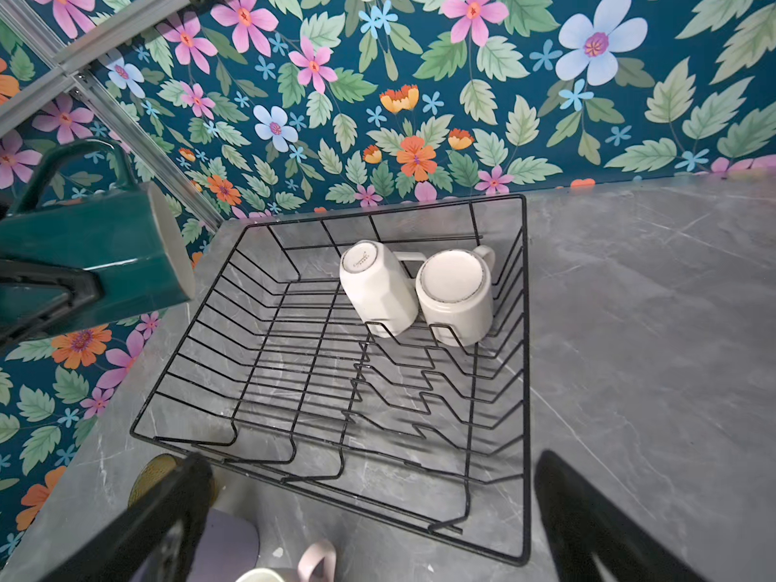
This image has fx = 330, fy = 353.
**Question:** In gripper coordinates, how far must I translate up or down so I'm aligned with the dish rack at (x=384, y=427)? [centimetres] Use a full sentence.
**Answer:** For the arm to point straight at the dish rack at (x=384, y=427), its up/down shift in the tool frame is 24.4 centimetres down.

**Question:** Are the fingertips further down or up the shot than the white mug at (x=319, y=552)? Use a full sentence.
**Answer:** The fingertips are further up in the shot.

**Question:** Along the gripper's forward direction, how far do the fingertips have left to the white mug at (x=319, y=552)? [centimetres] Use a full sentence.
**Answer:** Along the gripper's pointing direction, the white mug at (x=319, y=552) lies ahead of the fingertips by 9.4 centimetres.

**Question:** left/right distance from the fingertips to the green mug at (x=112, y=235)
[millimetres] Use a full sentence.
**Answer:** The TCP must translate sideways to align with the green mug at (x=112, y=235), by 146 millimetres left.

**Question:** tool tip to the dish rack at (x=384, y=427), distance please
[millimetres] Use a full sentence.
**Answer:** The separation between the fingertips and the dish rack at (x=384, y=427) measures 335 millimetres.

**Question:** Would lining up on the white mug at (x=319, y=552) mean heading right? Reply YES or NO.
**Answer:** NO

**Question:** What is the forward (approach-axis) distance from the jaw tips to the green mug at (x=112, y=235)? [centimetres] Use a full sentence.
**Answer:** Along the gripper's pointing direction, the green mug at (x=112, y=235) lies ahead of the fingertips by 11.6 centimetres.

